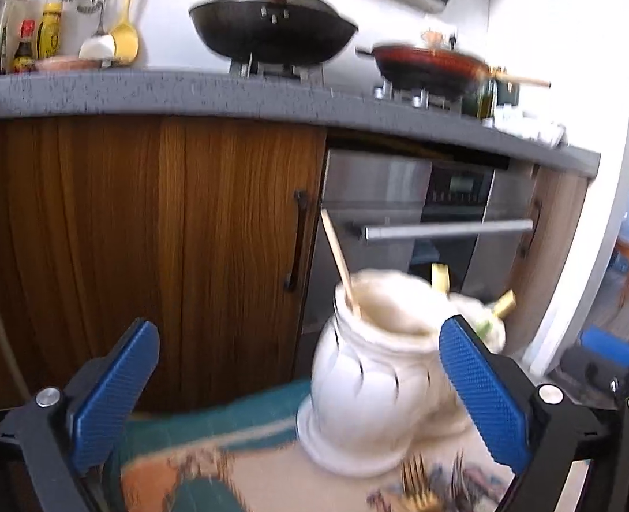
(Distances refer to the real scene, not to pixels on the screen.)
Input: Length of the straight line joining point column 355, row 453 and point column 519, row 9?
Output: ~155.9cm
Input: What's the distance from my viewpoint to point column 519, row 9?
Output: ~98.8cm
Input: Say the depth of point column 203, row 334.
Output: ~49.9cm
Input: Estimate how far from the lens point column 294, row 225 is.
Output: ~48.7cm
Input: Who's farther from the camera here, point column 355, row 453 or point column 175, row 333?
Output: point column 175, row 333
